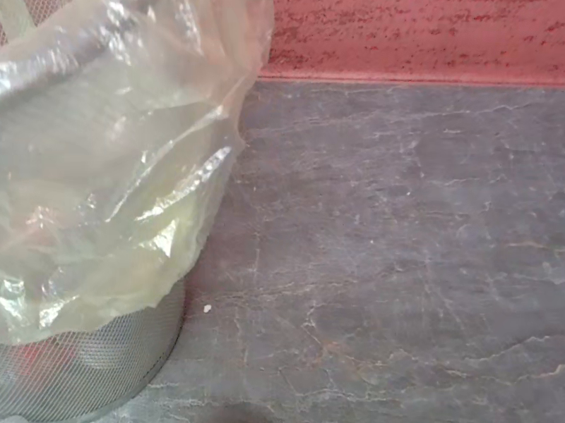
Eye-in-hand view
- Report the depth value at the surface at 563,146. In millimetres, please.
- 528 mm
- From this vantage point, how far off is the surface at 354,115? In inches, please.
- 21.3 in
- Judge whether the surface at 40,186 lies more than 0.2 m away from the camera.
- no
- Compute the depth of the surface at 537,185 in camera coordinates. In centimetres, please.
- 49.9 cm
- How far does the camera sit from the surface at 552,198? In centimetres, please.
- 49.2 cm
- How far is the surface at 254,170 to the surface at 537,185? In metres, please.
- 0.233 m
